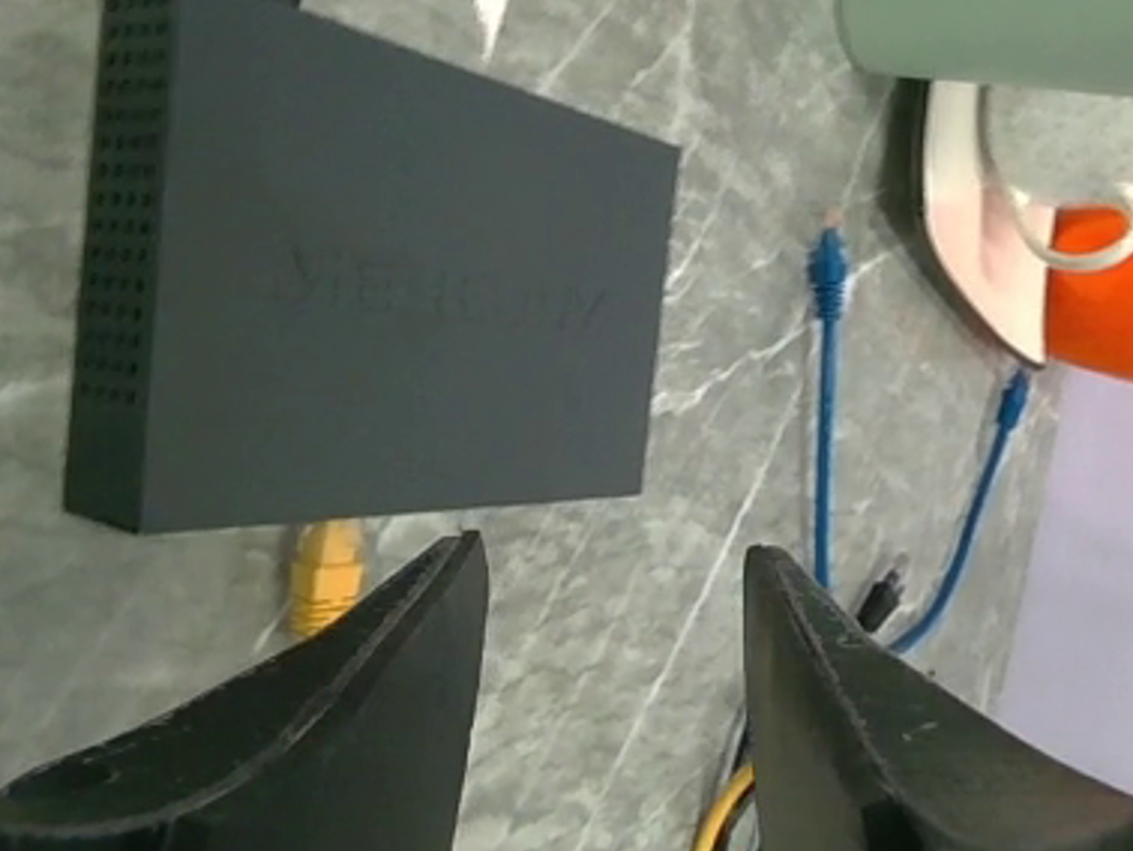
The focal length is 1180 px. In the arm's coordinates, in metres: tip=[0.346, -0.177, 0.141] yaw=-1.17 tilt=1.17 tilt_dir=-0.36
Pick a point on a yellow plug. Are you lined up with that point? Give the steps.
Yellow plug: at (331, 570)
Going straight down, the gripper lands at: (102, 472)
Gap right in the picture ~ 0.052 m
Gap up in the picture ~ -0.031 m
Picture right, in the arm's axes = (cos(yaw), sin(yaw)) = (cos(-1.17), sin(-1.17)) = (0.390, -0.921)
Picture up, in the arm's axes = (-sin(yaw), cos(yaw)) = (0.921, 0.390)
Move = gap right * picture right + gap up * picture up = 0.052 * (0.390, -0.921) + (-0.031) * (0.921, 0.390) = (-0.008, -0.060) m
Goal = tip + move = (0.346, -0.177) + (-0.008, -0.060) = (0.338, -0.237) m
Distance to move = sqrt((-0.008)**2 + (-0.060)**2) = 0.061 m
Lined up (within 0.02 m)? 0.061 >= 0.02, so no
